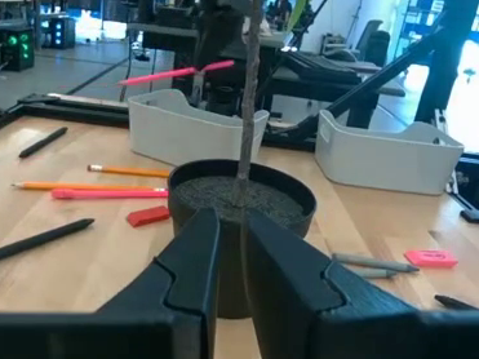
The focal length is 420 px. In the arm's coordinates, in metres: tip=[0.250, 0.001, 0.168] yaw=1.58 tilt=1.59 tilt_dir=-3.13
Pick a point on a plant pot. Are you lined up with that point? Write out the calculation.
Plant pot: pixel (283, 199)
Going straight down, the gripper lands: below the image
Gap right in the image ≈ 0.078 m
Gap up in the image ≈ 0.230 m
Image right, in the arm's axes = (cos(yaw), sin(yaw)) = (cos(1.58), sin(1.58)) = (-0.009, 1.000)
Image up, in the arm's axes = (-sin(yaw), cos(yaw)) = (-1.000, -0.009)
Move = gap right · image right + gap up · image up = 0.078 · (-0.009, 1.000) + 0.230 · (-1.000, -0.009) = (-0.231, 0.076) m
New position = tip + move = (0.250, 0.001) + (-0.231, 0.076) = (0.019, 0.077) m
Distance to move = √((-0.231)² + 0.076²) = 0.243 m
Lined up (within 0.02 m)? 0.243 ≥ 0.02, so no
